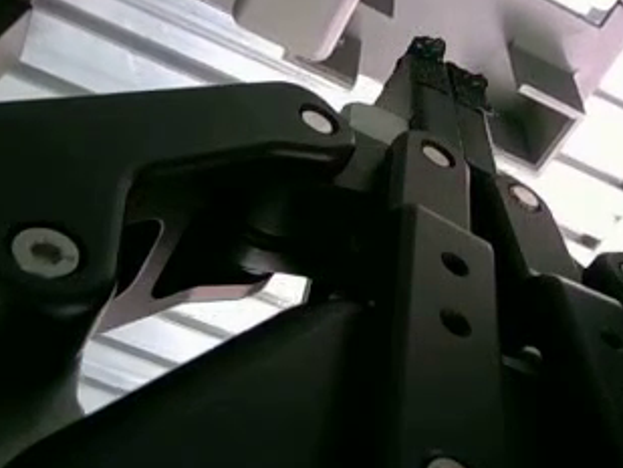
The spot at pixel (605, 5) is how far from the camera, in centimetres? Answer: 32.2 centimetres
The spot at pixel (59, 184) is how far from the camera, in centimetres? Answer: 8.2 centimetres
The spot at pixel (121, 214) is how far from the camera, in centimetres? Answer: 8.3 centimetres
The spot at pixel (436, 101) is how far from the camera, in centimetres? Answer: 14.8 centimetres
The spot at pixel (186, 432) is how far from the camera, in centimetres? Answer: 6.7 centimetres
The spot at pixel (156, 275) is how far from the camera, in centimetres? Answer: 10.4 centimetres
